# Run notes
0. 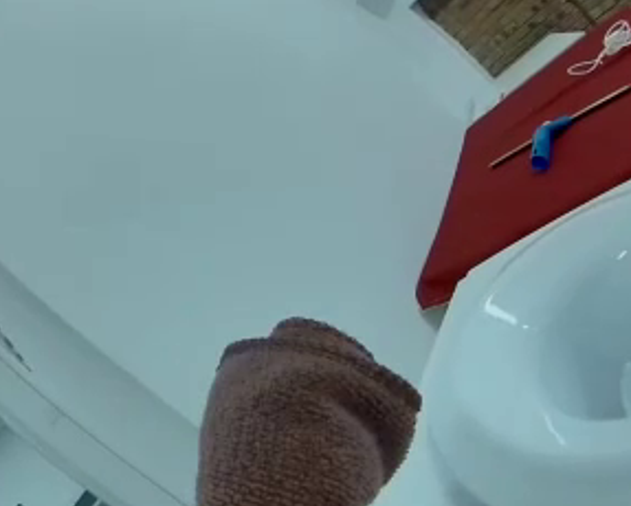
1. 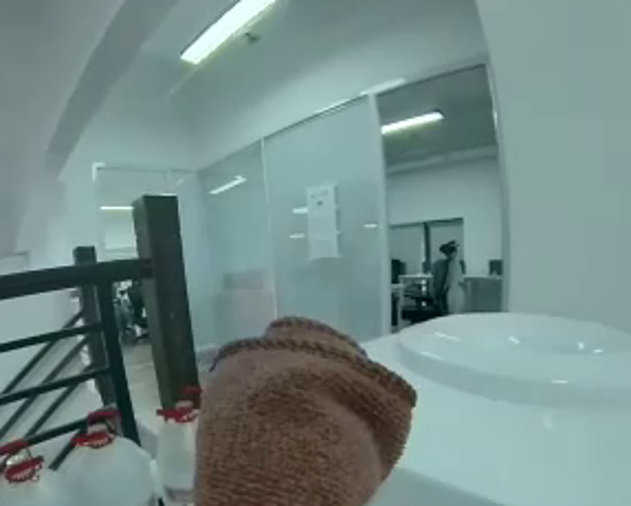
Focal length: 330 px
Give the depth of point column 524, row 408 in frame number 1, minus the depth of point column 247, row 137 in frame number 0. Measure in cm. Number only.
-43.0

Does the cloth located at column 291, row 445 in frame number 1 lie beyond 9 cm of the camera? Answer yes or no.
no

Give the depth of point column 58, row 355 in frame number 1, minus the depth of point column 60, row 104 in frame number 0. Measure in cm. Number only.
144.6

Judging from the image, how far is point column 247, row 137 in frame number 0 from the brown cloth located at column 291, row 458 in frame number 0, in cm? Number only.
55.2

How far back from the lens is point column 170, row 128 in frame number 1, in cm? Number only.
401.7

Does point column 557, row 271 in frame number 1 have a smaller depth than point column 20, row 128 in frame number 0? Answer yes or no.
no

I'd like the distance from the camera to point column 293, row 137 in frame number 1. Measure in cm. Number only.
335.5

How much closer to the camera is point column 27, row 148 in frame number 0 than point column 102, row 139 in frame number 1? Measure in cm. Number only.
306.2

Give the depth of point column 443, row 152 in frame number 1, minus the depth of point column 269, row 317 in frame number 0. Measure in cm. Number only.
529.7

